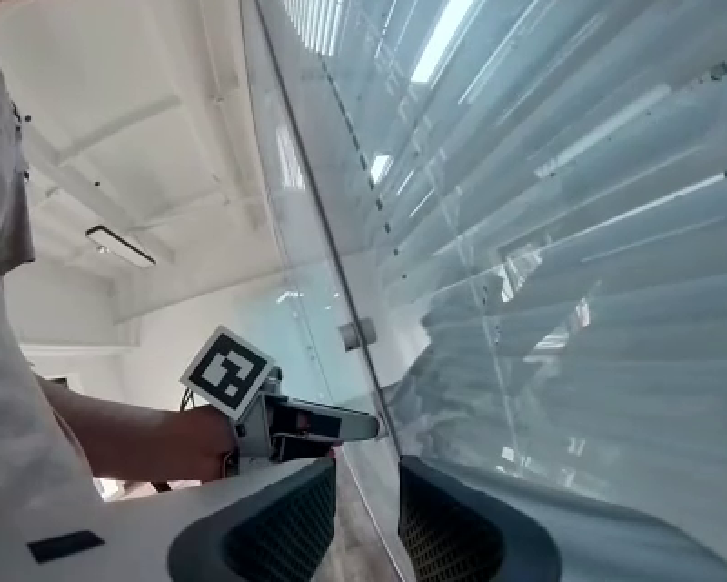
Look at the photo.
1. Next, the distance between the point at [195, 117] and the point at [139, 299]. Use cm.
355 cm
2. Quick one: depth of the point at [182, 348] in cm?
406 cm
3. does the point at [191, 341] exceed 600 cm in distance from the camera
no
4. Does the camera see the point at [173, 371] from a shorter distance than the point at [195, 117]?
no
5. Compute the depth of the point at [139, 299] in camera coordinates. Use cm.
412 cm
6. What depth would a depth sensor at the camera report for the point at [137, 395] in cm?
365 cm
